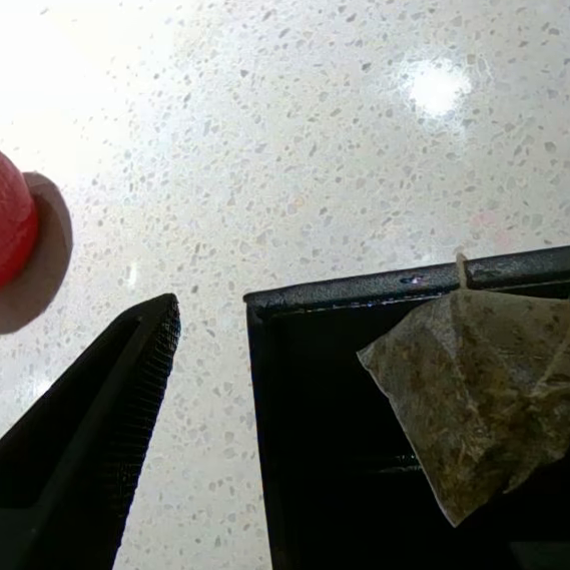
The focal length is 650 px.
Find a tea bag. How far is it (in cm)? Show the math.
Pixel: (491, 397)
Opposite edges: (437, 298), (544, 466)
Apparent span = √((544 − 437)² + (466 − 298)²) = 199 px
True span ≈ 3.7 cm
Distance = focal length × true span / apparent span = 650 × 3.7 / 199 = 12.1 cm
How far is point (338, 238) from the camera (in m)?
0.239
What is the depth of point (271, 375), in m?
0.140
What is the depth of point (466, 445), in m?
0.116
